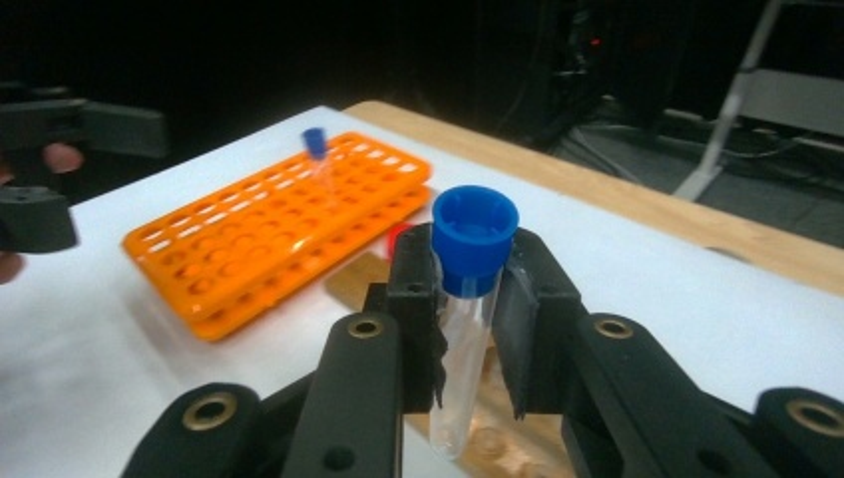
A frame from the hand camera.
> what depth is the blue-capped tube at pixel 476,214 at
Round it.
8 cm
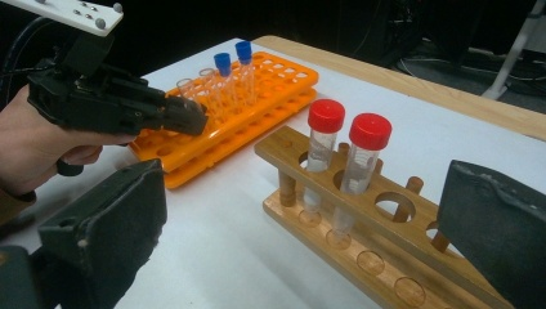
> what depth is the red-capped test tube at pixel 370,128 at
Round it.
15 cm
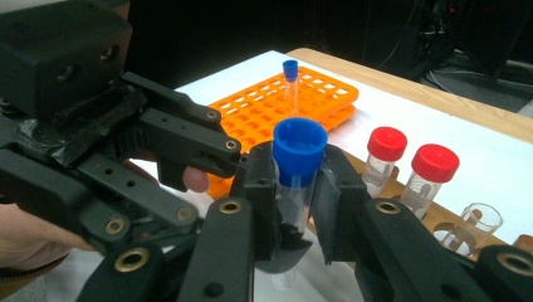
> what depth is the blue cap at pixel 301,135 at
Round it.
8 cm
